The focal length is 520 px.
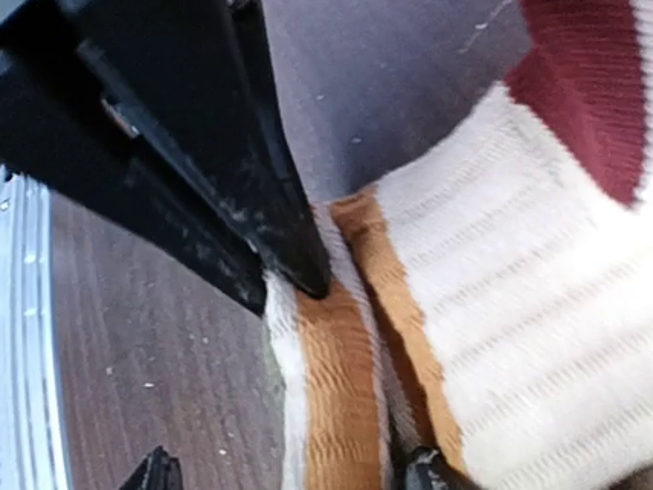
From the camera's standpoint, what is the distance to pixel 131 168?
79 millimetres

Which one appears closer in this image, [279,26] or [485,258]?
[485,258]

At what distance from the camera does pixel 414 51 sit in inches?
4.98

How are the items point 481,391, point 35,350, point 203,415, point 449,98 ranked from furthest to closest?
point 35,350 > point 203,415 > point 449,98 > point 481,391

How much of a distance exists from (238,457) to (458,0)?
0.447 feet

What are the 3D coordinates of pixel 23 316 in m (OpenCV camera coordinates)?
(-0.189, 0.049, 0.285)

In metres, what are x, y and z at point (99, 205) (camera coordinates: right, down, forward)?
(-0.039, -0.006, 0.082)

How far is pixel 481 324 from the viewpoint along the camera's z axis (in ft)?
0.299

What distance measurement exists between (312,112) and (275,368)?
7.3 cm

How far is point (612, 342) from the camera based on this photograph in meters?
0.076

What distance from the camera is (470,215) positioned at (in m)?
0.100

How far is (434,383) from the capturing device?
94 mm

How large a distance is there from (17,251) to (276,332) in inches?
12.02

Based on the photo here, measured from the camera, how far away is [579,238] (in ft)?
0.277

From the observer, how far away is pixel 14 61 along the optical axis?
0.202 ft

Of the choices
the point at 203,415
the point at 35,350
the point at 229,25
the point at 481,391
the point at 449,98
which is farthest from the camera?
the point at 35,350

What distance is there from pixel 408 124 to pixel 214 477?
0.113 metres

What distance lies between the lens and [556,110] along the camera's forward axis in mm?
89

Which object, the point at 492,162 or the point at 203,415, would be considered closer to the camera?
the point at 492,162

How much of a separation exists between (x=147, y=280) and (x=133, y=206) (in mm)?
114

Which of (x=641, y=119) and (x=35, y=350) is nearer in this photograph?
(x=641, y=119)

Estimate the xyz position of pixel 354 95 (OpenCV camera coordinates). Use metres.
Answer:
(0.008, -0.041, 0.137)
